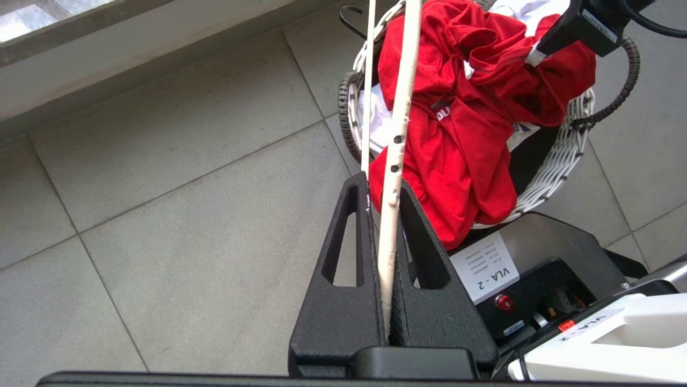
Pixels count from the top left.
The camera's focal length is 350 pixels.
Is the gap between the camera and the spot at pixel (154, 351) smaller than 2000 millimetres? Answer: Yes.
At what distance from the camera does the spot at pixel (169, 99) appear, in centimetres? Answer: 81.6
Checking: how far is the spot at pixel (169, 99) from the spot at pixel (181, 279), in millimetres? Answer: 422
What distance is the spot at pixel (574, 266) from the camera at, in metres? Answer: 0.633
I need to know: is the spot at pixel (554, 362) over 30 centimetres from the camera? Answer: Yes.
